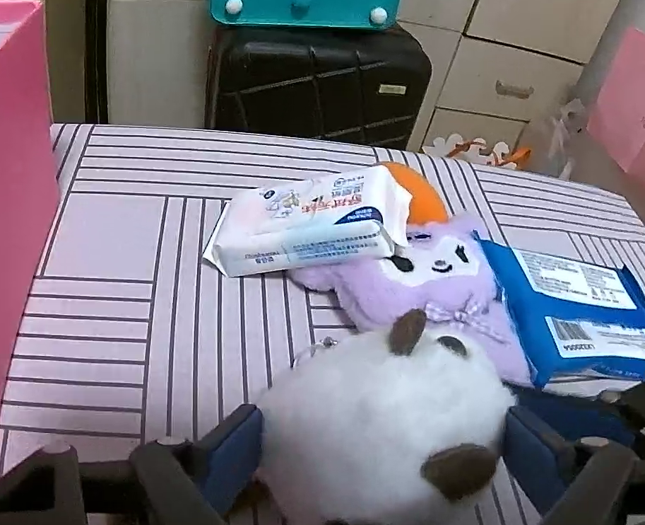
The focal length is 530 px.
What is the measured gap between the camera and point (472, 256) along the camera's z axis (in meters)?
0.237

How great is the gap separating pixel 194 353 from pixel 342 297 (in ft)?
0.221

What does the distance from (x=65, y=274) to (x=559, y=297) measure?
0.778 feet

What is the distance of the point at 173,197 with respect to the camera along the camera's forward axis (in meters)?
0.273

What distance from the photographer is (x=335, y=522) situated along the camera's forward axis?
13.4 cm

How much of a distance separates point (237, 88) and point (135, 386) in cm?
65.8

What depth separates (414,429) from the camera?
0.428 feet

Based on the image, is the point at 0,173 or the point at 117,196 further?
the point at 117,196

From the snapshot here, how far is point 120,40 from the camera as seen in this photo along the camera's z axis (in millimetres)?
877

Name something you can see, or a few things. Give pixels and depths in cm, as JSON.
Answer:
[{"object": "white plush", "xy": [387, 429], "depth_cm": 13.1}]

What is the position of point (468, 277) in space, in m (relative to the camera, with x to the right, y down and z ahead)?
(0.063, 0.006, 0.224)

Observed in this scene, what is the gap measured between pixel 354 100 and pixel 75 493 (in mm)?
810

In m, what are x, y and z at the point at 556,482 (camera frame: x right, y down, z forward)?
(0.053, 0.051, 0.106)

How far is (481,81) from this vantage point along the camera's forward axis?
1.093 metres

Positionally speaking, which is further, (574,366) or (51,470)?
(574,366)

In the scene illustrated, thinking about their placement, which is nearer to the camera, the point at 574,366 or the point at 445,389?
the point at 445,389

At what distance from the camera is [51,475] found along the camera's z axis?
80mm

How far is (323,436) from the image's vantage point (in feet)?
0.452
